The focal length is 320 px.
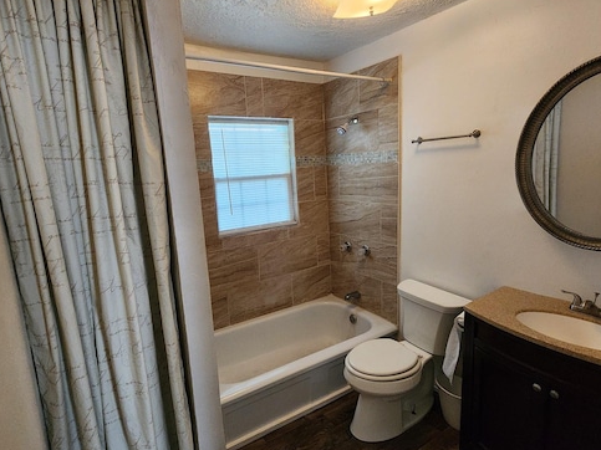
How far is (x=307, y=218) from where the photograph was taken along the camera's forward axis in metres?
2.90

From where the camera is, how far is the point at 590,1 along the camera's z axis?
4.82 ft

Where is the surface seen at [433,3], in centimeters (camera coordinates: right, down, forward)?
(73, -124, 185)

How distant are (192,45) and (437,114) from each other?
1699 millimetres

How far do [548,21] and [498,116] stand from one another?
0.44 metres

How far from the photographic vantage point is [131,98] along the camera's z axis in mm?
1143

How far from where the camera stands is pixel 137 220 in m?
1.19

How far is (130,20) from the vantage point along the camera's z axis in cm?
112

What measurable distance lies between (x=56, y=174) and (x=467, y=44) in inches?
84.7

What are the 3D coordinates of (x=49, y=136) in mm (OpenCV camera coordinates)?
(-869, -306, 1022)

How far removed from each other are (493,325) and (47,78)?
6.59 feet

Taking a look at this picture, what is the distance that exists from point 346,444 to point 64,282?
68.1 inches

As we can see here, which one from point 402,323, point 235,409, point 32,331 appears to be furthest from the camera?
point 402,323

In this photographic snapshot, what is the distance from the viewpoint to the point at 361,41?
2.36 metres

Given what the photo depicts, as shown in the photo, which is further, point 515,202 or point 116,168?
point 515,202

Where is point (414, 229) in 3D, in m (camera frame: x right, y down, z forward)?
(0.79, 0.03, 2.31)

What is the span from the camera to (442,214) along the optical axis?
7.01ft

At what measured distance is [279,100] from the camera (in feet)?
8.52

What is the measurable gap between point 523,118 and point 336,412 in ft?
6.66

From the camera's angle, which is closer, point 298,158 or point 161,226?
point 161,226

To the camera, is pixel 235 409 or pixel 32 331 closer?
pixel 32 331

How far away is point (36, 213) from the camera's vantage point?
3.23 feet

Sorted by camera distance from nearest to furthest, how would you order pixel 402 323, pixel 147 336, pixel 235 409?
pixel 147 336 < pixel 235 409 < pixel 402 323
